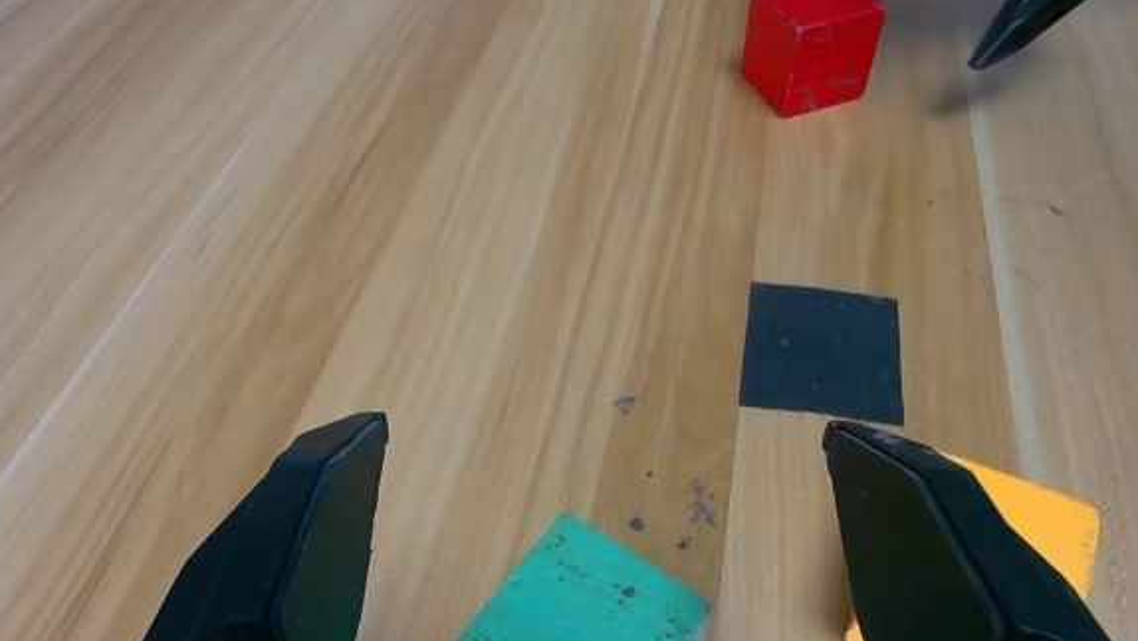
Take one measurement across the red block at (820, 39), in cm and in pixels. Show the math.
Actual size ≈ 5.7 cm
Opposite edges: (744, 57), (883, 25)
Size in the image = √((883 - 744)² + (57 - 25)²) = 143 px
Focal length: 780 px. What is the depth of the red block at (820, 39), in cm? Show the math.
Distance = focal length × actual size / size in the image = 780 × 5.7 / 143 = 31.1 cm
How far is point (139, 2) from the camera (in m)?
0.45
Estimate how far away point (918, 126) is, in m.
0.33
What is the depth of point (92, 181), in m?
0.35
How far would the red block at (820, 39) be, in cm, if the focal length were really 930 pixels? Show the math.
Distance = focal length × actual size / size in the image = 930 × 5.7 / 143 = 37.1 cm
